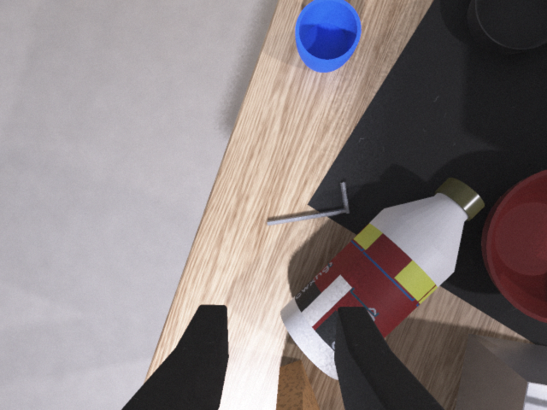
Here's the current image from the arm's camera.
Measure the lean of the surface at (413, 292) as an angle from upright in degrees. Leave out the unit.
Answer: 64
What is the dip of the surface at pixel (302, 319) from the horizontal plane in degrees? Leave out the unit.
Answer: 45
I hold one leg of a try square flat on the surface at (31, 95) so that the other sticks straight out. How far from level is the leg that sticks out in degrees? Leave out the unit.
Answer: 90
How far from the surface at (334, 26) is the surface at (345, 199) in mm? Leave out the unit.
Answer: 134
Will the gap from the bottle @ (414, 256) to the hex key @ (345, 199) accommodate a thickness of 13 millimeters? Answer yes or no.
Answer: yes
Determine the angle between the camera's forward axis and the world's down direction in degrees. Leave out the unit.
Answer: 4
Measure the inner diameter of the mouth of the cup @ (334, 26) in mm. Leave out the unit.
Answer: 41
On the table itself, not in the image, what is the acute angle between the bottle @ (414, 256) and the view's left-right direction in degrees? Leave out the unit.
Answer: 45
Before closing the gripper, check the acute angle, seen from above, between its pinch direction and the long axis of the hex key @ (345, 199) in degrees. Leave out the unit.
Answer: 10
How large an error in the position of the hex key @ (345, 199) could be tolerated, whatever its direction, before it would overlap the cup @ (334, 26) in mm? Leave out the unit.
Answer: 85
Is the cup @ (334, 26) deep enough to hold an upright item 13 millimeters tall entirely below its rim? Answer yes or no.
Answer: yes
